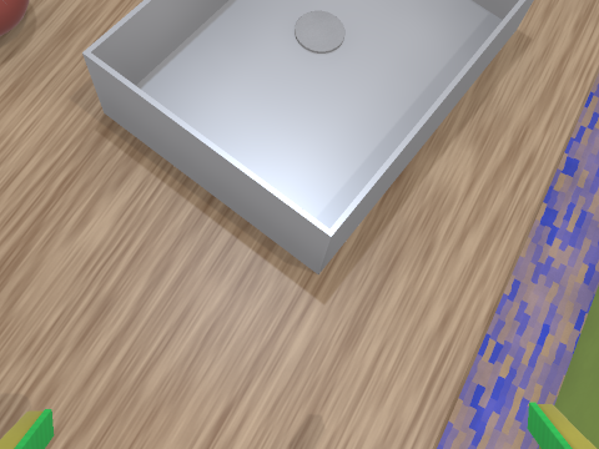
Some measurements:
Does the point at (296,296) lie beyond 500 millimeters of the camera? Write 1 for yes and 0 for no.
0
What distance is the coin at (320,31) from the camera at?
About 332 millimeters.
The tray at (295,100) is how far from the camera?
About 318 millimeters.
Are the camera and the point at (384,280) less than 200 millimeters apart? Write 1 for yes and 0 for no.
0
